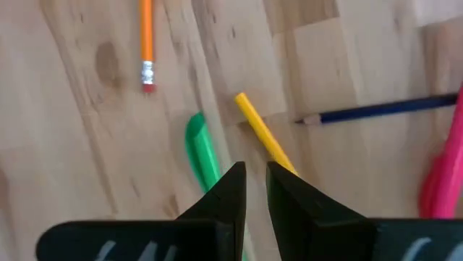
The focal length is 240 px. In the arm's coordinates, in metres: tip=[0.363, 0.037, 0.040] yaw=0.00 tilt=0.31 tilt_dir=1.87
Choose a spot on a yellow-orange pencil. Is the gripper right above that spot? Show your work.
Yellow-orange pencil: at (150, 79)
Spot straight below the gripper: (258, 153)
Error right in the picture ≈ -0.070 m
Error up in the picture ≈ 0.049 m
Picture right, in the arm's axes = (cos(yaw), sin(yaw)) = (cos(0.00), sin(0.00)) = (1.000, 0.000)
Picture up, in the arm's axes = (-sin(yaw), cos(yaw)) = (0.000, 1.000)
Move = error right × picture right + error up × picture up = -0.070 × (1.000, 0.000) + 0.049 × (0.000, 1.000) = (-0.070, 0.049) m
Target = tip + move = (0.363, 0.037) + (-0.070, 0.049) = (0.293, 0.086) m
Length of the move = √((-0.070)² + 0.049²) = 0.085 m
Lined up (within 0.02 m)? 0.085 ≥ 0.02, so no
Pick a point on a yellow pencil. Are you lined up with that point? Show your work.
Yellow pencil: at (257, 124)
Spot straight below the gripper: (258, 153)
Error right in the picture ≈ 0.000 m
Error up in the picture ≈ 0.020 m
Picture right, in the arm's axes = (cos(yaw), sin(yaw)) = (cos(0.00), sin(0.00)) = (1.000, 0.000)
Picture up, in the arm's axes = (-sin(yaw), cos(yaw)) = (0.000, 1.000)
Move = error right × picture right + error up × picture up = 0.000 × (1.000, 0.000) + 0.020 × (0.000, 1.000) = (0.000, 0.020) m
Target = tip + move = (0.363, 0.037) + (0.000, 0.020) = (0.363, 0.057) m
Length of the move = √(0.000² + 0.020²) = 0.02000 m
Lined up (within 0.02 m)? 0.02000 ≥ 0.02, so no
